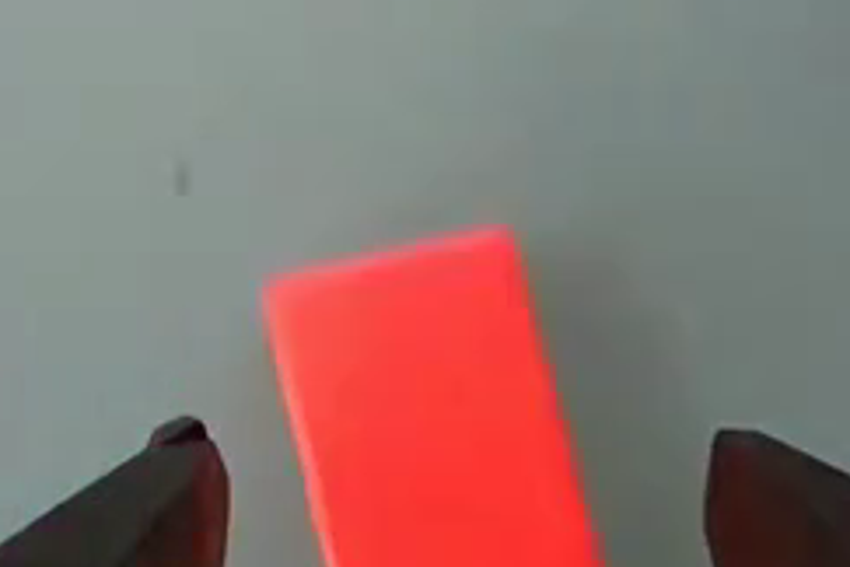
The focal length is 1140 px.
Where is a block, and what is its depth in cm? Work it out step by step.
Pixel: (456, 516)
Opposite edges: (324, 560), (582, 496)
Apparent span = √((582 - 324)² + (560 - 496)²) = 266 px
Physical span ≈ 2.9 cm
Distance from the camera = focal length × physical span / apparent span = 1140 × 2.9 / 266 = 12.4 cm
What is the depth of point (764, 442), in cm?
10.2
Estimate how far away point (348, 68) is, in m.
0.147
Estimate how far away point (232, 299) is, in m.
0.141
